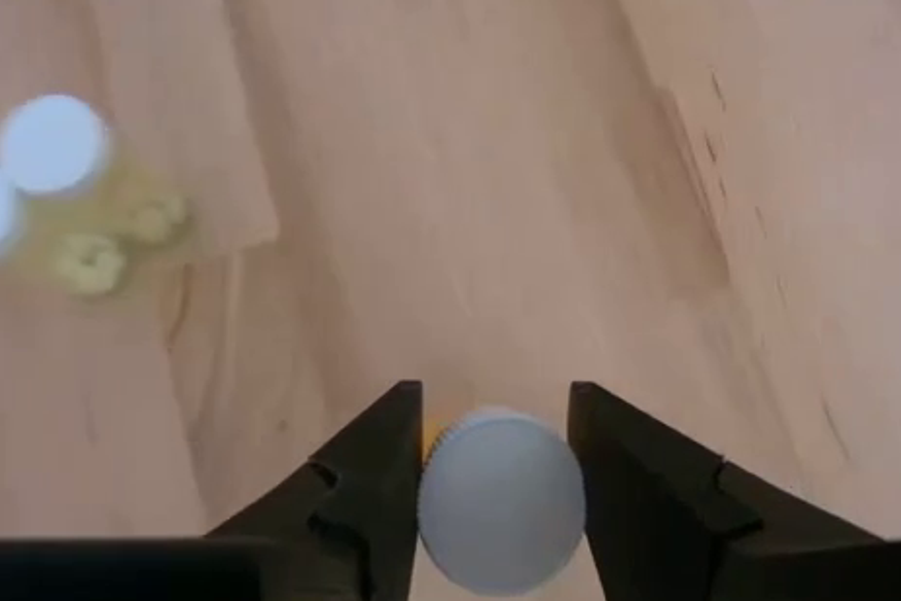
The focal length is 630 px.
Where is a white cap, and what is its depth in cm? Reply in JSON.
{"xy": [452, 500], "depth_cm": 9.0}
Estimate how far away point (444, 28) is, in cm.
23.0
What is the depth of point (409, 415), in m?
0.090
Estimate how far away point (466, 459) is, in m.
0.090
